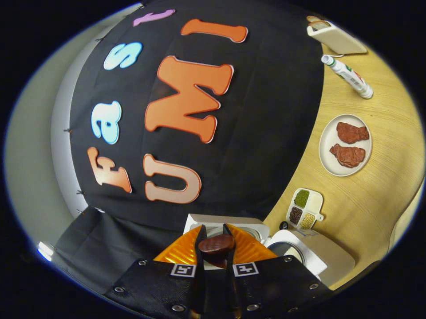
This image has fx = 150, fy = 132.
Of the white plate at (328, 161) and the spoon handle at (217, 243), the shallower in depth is the spoon handle.
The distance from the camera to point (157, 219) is 79.6 cm.
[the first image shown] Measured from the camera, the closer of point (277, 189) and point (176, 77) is point (176, 77).
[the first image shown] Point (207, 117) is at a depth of 53.2 cm.
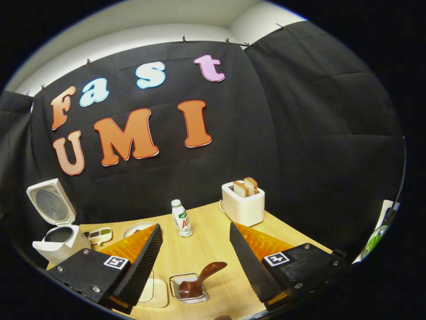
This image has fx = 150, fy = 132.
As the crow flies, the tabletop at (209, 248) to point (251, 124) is 83.8 cm.
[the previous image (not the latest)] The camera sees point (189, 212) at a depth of 78.2 cm.
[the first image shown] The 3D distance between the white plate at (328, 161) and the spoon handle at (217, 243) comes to 46.3 cm.
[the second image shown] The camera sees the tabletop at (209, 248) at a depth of 40.8 cm.
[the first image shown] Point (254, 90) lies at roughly 47.6 cm from the camera.
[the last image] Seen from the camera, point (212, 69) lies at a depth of 77.0 cm.
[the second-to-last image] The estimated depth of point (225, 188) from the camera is 68.9 cm.
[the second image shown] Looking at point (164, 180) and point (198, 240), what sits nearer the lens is point (198, 240).
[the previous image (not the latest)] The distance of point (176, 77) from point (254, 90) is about 31.6 cm.
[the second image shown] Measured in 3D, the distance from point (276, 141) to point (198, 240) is 87.8 cm.
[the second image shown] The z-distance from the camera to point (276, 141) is 95.2 cm.
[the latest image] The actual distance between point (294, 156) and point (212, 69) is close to 83.9 cm.
